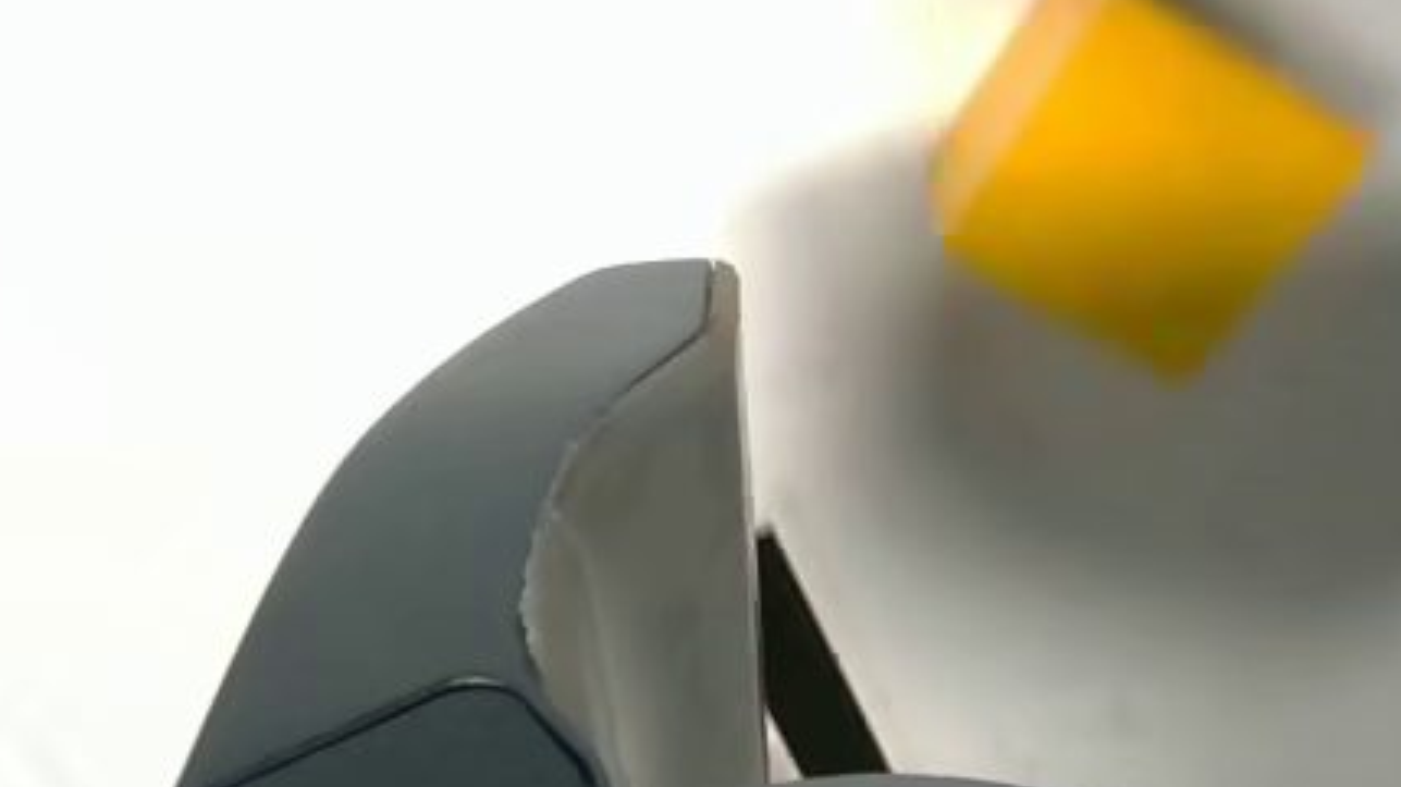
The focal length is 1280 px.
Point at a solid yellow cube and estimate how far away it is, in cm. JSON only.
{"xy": [1131, 177], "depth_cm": 16.3}
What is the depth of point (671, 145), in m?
0.21
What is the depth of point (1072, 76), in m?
0.16
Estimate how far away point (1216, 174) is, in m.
0.16
